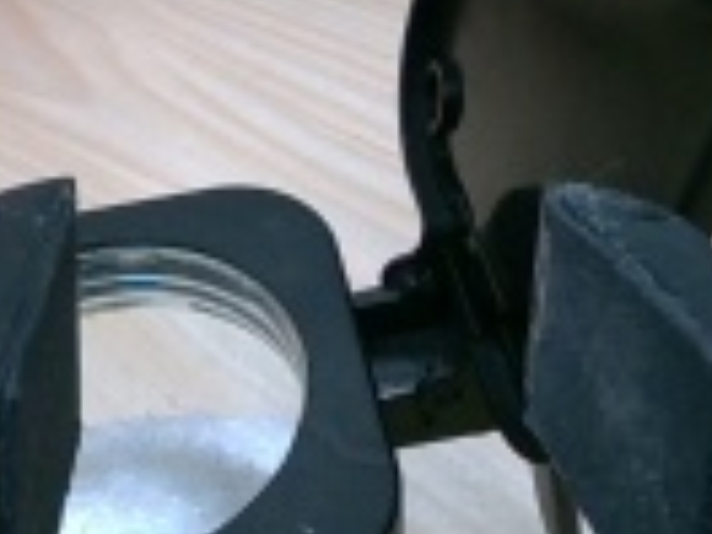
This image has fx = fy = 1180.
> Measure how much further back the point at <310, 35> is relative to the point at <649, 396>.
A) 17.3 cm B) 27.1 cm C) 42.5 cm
B)
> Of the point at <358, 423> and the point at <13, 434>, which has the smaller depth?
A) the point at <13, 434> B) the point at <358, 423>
A)
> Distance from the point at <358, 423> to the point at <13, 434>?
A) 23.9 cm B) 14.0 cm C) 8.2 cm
C)
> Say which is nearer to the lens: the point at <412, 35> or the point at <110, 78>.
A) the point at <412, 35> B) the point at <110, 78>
A)
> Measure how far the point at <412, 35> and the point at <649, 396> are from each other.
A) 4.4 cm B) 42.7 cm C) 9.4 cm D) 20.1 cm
C)
